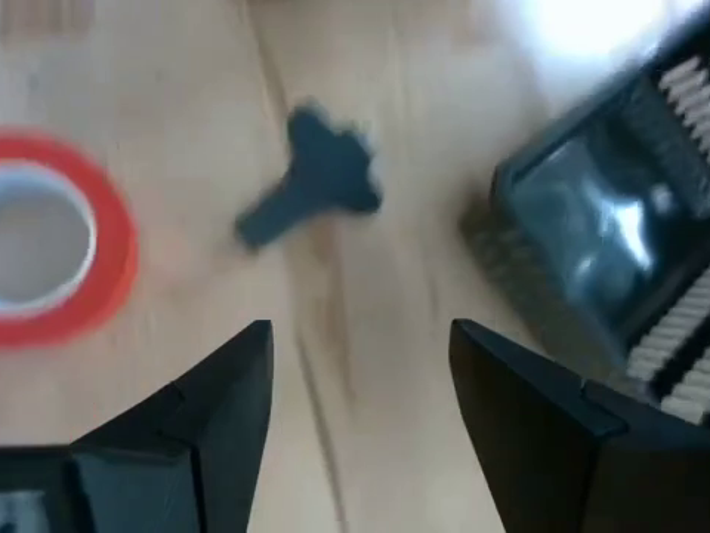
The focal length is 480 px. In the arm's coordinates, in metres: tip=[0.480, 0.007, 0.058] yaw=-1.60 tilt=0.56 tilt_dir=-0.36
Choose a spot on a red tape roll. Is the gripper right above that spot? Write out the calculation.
Red tape roll: pixel (90, 301)
Going straight down, the gripper lands at: (318, 348)
Error right in the picture ~ -0.070 m
Error up in the picture ~ 0.013 m
Picture right, in the arm's axes = (cos(yaw), sin(yaw)) = (cos(-1.60), sin(-1.60)) = (-0.029, -1.000)
Picture up, in the arm's axes = (-sin(yaw), cos(yaw)) = (1.000, -0.029)
Move = error right * picture right + error up * picture up = -0.070 * (-0.029, -1.000) + 0.013 * (1.000, -0.029) = (0.015, 0.070) m
Goal = tip + move = (0.480, 0.007) + (0.015, 0.070) = (0.495, 0.077) m
Length of the move = sqrt(0.015**2 + 0.070**2) = 0.072 m
Lined up (within 0.02 m)? 0.072 >= 0.02, so no
